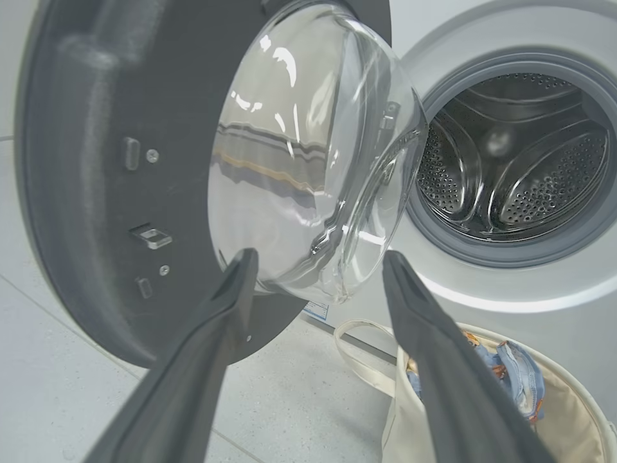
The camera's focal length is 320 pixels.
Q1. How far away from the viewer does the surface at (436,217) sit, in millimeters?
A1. 562 mm.

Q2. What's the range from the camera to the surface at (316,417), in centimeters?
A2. 60.8 cm.

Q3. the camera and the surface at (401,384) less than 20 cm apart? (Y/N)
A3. N.

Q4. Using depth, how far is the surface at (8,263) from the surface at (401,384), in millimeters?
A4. 1048 mm.

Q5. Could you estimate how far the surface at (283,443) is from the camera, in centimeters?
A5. 56.5 cm.

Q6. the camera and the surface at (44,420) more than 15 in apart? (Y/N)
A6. Y.

